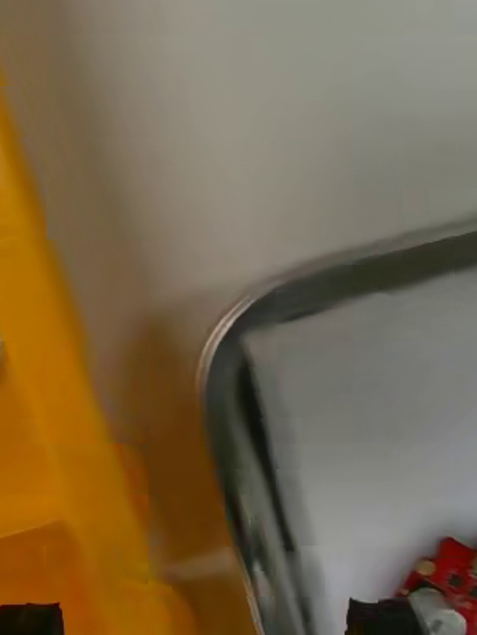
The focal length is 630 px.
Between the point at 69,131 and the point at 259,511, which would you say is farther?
the point at 259,511

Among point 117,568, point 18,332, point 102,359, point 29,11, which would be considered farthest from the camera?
point 102,359

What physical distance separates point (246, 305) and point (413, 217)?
0.069 meters

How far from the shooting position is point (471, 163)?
0.687ft

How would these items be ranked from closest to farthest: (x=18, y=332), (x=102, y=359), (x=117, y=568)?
(x=18, y=332) → (x=117, y=568) → (x=102, y=359)

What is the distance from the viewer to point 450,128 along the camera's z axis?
0.674 ft

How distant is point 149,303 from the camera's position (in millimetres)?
209

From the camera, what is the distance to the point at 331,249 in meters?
0.211

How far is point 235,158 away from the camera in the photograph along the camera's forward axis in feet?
0.656

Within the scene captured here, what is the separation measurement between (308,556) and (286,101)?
0.163 meters

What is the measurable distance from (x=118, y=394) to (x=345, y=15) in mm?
142

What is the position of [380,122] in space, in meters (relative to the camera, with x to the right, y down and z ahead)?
(0.045, -0.062, 0.202)

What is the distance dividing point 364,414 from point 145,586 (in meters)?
0.100

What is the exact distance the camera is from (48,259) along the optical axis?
0.453 feet

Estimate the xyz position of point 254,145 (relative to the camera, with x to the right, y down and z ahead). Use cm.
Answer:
(0.5, -5.4, 20.0)

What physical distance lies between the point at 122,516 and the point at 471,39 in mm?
176

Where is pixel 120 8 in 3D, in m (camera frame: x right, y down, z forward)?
(-0.035, -0.092, 0.185)

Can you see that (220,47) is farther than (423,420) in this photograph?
No

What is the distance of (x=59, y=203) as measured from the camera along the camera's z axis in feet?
0.647

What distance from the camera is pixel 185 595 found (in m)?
0.240

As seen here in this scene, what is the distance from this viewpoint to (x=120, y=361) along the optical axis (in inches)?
8.37

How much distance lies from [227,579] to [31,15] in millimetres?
207

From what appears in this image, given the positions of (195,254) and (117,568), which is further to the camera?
(195,254)
